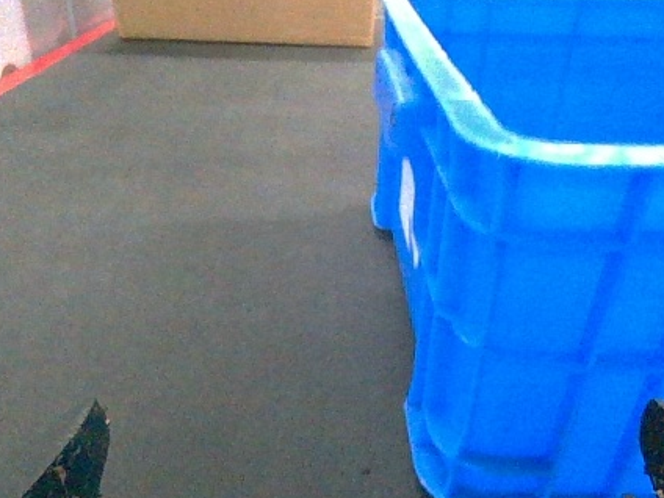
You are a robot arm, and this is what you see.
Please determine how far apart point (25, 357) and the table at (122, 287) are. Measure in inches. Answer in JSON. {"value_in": 3.3}
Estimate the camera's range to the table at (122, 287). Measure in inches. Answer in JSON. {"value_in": 16.8}
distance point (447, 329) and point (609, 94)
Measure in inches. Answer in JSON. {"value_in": 13.2}
